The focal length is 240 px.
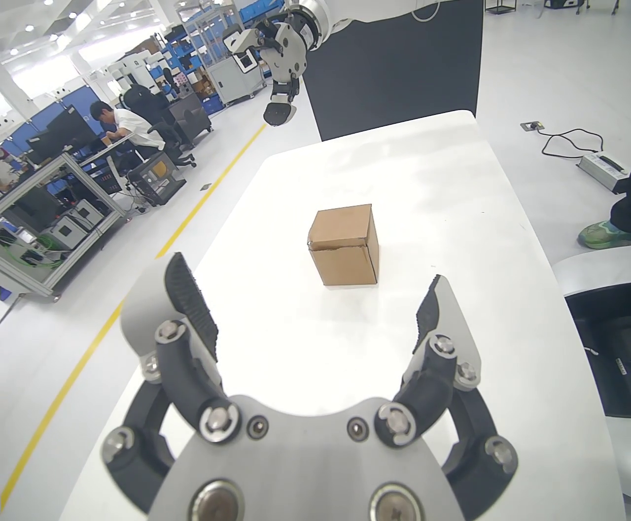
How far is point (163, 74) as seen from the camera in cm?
397.2

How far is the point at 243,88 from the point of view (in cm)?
533.5

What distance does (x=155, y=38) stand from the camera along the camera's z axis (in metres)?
4.897

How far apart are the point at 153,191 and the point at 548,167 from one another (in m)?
3.479

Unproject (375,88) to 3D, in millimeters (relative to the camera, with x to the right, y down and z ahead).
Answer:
(308, -797, 1036)

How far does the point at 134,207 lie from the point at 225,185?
138.3 cm

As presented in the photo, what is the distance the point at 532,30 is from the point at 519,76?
7.250 feet

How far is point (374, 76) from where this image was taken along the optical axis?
100.1cm

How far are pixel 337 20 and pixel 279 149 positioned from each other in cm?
252.0

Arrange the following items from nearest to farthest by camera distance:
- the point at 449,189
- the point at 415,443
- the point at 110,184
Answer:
the point at 415,443
the point at 449,189
the point at 110,184

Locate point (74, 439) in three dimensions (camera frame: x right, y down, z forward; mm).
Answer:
(-1232, 928, 1107)

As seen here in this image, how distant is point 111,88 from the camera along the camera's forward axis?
4.731m

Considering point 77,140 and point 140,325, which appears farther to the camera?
point 77,140

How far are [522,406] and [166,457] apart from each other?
0.898 ft

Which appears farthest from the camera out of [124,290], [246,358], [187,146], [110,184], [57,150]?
[187,146]

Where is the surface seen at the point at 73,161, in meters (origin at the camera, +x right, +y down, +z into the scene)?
(-2.441, -1.069, 2.274)

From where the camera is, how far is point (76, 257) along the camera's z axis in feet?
7.554

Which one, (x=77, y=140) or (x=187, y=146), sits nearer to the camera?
(x=77, y=140)

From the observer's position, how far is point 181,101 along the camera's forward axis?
3855 mm

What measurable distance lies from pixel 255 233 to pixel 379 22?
1.012 meters

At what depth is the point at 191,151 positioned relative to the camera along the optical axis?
13.283ft

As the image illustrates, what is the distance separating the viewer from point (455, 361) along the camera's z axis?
3.02 inches

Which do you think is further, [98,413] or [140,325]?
[98,413]
